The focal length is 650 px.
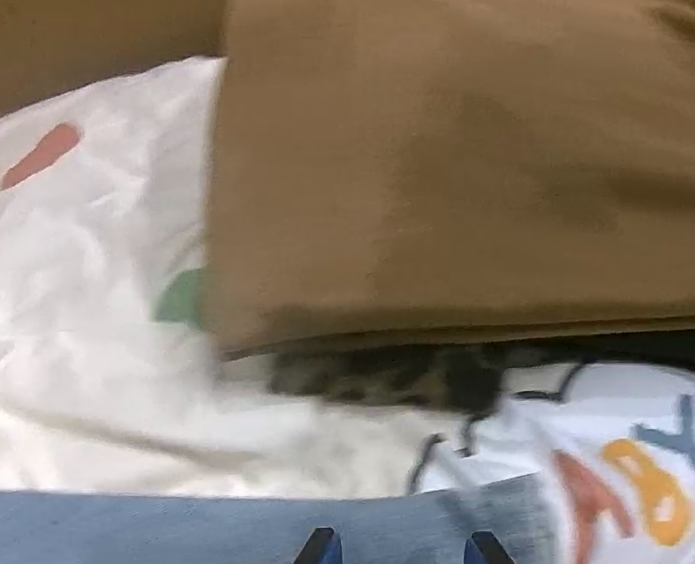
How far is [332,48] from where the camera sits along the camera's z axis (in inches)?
11.33

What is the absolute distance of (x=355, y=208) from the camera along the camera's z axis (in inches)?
10.08

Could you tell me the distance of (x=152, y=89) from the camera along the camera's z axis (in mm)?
516

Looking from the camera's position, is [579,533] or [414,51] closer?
[579,533]

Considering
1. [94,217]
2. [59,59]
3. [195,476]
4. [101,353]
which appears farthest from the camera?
[59,59]

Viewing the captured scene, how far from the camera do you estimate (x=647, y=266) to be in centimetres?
23.2

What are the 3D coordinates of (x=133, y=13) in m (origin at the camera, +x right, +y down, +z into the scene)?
(-0.183, -0.234, 0.514)

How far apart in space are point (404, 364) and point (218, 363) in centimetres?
8.8

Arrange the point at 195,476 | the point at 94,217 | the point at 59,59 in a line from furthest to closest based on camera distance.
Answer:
the point at 59,59 → the point at 94,217 → the point at 195,476

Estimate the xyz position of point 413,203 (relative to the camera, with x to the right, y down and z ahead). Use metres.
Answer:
(0.025, -0.030, 0.253)

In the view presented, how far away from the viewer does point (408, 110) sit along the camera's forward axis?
0.266 m

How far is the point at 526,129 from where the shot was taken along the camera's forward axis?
25.3 centimetres

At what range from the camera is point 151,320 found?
326 millimetres

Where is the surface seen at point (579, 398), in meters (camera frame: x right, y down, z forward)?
(0.097, 0.047, 0.260)

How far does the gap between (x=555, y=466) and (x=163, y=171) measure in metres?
0.313

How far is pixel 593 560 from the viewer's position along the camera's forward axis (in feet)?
0.682

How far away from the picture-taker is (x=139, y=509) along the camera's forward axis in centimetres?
24.0

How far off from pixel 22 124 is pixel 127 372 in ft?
1.183

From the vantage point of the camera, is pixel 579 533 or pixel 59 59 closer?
pixel 579 533

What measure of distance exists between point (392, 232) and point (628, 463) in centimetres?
13.0

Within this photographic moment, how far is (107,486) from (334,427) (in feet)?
0.332

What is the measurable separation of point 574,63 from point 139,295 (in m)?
0.243
